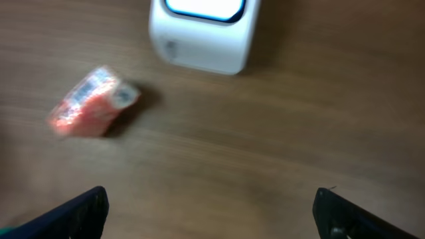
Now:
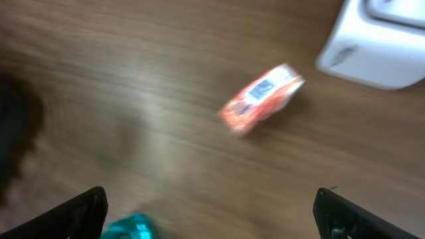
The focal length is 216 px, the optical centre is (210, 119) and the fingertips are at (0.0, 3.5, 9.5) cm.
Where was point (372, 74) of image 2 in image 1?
[208, 63]
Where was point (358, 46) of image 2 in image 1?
[176, 39]
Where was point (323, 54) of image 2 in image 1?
[156, 48]
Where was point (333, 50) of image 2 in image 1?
[159, 44]
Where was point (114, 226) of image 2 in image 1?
out of view
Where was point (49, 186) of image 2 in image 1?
out of view
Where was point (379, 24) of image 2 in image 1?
[182, 18]
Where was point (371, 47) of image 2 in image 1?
[186, 39]
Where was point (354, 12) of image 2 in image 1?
[160, 7]
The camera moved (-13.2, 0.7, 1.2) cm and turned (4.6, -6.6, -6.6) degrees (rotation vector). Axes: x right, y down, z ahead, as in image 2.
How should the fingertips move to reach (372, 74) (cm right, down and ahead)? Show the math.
In image 1: (208, 63)
Lens distortion: small
With the camera's turn undone = (208, 63) rotated by (-4.6, 6.6, 6.6) degrees = (238, 82)
Parallax in x = 238 - 372 = -134 px
Pixels from centre = 238 - 210 = 28 px
Depth = (focal length * move right - pixels from centre * move ahead) / parallax = (216 * (-13.2) - 28 * 1.2) / (-134) = (-2851.2 - 33.6) / (-134) = -2884.8 / (-134) = 21.5 cm
Right of the camera ~ 16.4 cm
Down from the camera ~ -4.5 cm
From the fingertips = (right, down, depth) - fingertips = (16.4, -4.5, 21.5) - (0.0, 3.5, 9.5) = (16.4, -8.0, 12.0) cm
Would the fingertips close on that exact spot? no
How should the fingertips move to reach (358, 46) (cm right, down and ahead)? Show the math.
In image 1: (176, 39)
Lens distortion: small
With the camera's turn undone = (176, 39) rotated by (-4.6, 6.6, 6.6) degrees = (210, 57)
Parallax in x = 210 - 358 = -148 px
Pixels from centre = 210 - 210 = 0 px
Depth = (focal length * move right - pixels from centre * move ahead) / parallax = (216 * (-13.2) - 0 * 1.2) / (-148) = (-2851.2 - 0) / (-148) = -2851.2 / (-148) = 19.3 cm
Right of the camera ~ 13.4 cm
Down from the camera ~ -6.6 cm
From the fingertips = (right, down, depth) - fingertips = (13.4, -6.6, 19.3) - (0.0, 3.5, 9.5) = (13.4, -10.1, 9.8) cm
Would the fingertips close on that exact spot? no
